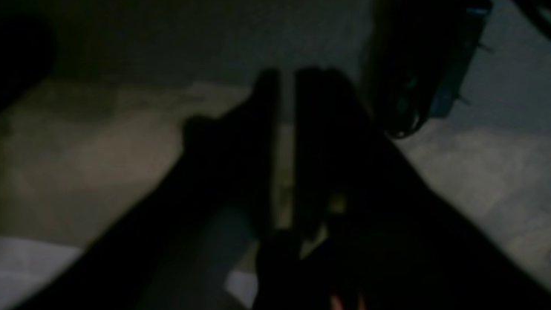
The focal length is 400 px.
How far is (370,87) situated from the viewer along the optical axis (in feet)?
2.179

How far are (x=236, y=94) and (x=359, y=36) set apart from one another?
9.24 inches

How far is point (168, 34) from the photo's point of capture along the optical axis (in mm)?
645

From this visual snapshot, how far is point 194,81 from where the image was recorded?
27.67 inches

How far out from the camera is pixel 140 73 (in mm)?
705

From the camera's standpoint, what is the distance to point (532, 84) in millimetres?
622

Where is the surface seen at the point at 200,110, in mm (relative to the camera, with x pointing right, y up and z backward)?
(-137, 83, -745)

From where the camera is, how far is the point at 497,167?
75.0 centimetres

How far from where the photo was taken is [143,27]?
642 mm

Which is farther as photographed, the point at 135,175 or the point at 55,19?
the point at 135,175

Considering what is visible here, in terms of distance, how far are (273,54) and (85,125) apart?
416 millimetres

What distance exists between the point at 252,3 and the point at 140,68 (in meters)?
0.236

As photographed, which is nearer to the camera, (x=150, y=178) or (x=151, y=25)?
(x=151, y=25)

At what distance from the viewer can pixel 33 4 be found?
64.0 cm

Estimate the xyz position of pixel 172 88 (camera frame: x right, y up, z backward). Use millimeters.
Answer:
(-181, 120, -719)

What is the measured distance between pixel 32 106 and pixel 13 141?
12.8cm

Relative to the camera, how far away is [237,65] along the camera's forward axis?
670 mm

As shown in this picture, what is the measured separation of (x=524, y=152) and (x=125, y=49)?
28.65 inches

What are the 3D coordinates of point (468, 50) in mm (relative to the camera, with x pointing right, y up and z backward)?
(270, 145, -539)

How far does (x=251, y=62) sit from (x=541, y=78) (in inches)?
18.42

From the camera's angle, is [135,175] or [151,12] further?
[135,175]
